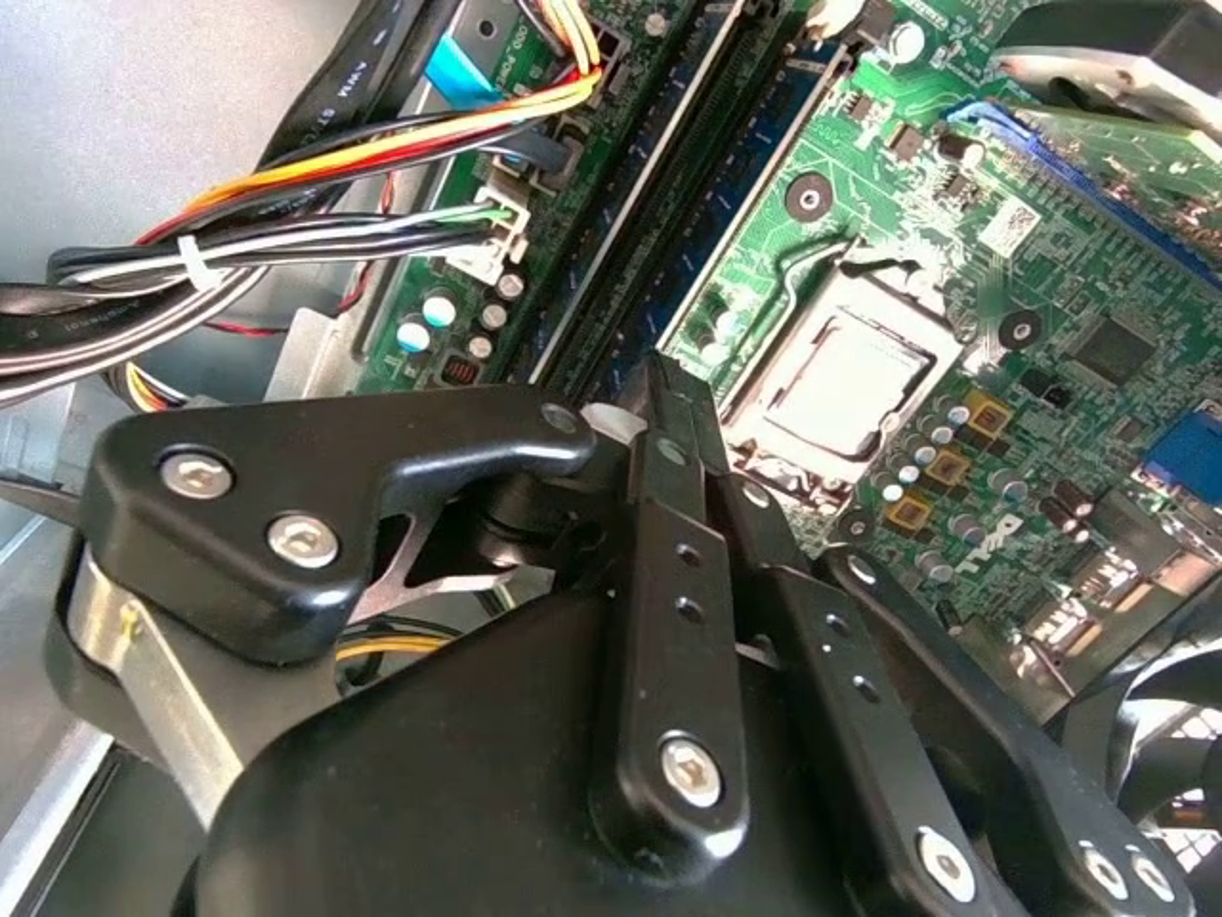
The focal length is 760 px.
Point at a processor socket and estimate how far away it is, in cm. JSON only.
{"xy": [863, 354], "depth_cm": 20.3}
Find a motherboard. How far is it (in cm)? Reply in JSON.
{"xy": [936, 277], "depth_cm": 19.8}
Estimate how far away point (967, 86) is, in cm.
17.5
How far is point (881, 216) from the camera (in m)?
0.19
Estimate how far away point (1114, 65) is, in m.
0.12
